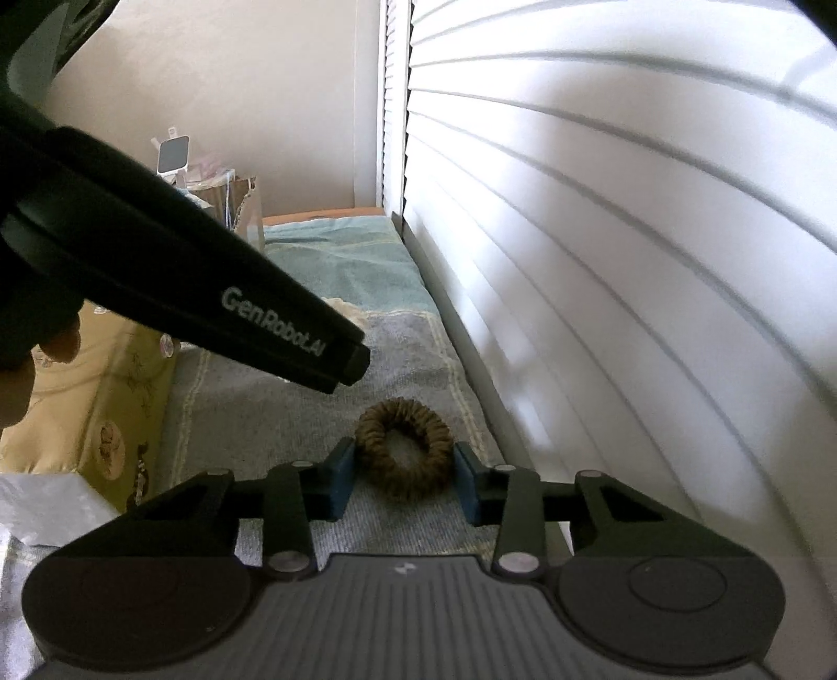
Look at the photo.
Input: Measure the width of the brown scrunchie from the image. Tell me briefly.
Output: Approximately 3.7 cm.
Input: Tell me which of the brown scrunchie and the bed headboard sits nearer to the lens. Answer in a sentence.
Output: I'd say the bed headboard.
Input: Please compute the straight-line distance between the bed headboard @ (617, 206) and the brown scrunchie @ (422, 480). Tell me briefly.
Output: Best guess: 12.1 cm.
